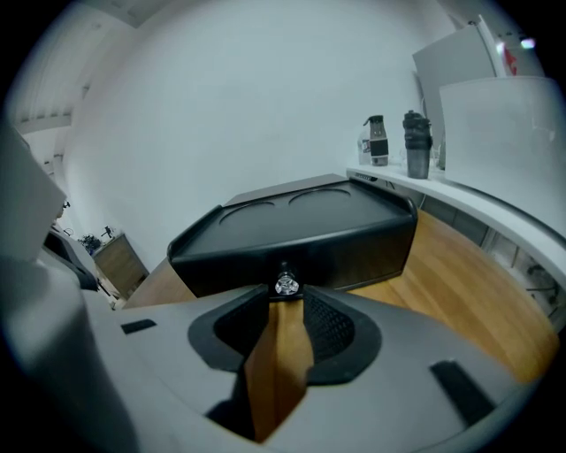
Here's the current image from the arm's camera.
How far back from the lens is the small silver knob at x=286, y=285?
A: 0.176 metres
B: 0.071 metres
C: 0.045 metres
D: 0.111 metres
D: 0.111 metres

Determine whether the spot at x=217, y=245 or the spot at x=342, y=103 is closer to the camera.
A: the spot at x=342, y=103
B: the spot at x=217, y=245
B: the spot at x=217, y=245

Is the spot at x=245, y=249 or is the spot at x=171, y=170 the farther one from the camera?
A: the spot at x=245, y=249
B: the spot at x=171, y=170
B: the spot at x=171, y=170

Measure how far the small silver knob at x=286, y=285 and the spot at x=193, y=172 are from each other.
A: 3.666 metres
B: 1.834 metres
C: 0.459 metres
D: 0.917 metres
D: 0.917 metres

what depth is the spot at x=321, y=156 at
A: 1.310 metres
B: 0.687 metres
B: 0.687 metres

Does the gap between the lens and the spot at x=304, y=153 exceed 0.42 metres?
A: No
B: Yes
B: Yes

